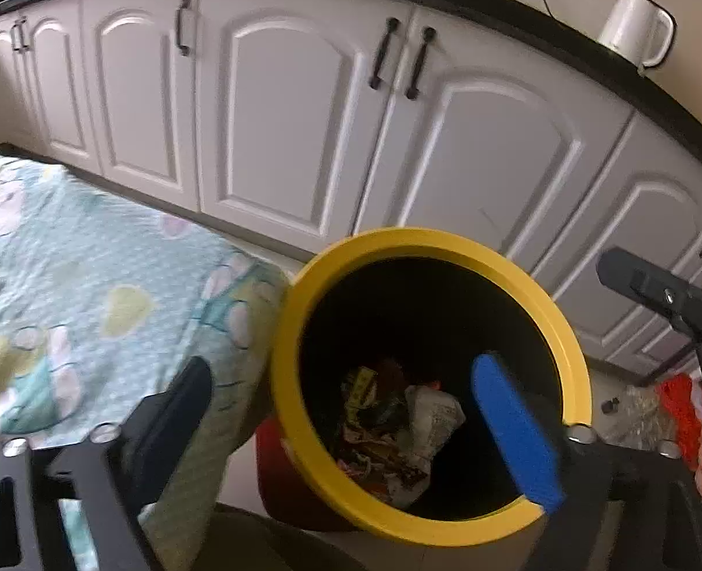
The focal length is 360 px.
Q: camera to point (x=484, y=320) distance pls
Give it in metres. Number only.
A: 0.357
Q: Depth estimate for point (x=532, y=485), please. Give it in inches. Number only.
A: 2.8
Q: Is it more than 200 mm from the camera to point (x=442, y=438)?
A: yep
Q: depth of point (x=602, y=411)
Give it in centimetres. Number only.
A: 81.7
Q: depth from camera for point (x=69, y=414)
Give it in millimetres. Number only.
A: 122
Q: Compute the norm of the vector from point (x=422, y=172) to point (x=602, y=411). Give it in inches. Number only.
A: 34.4
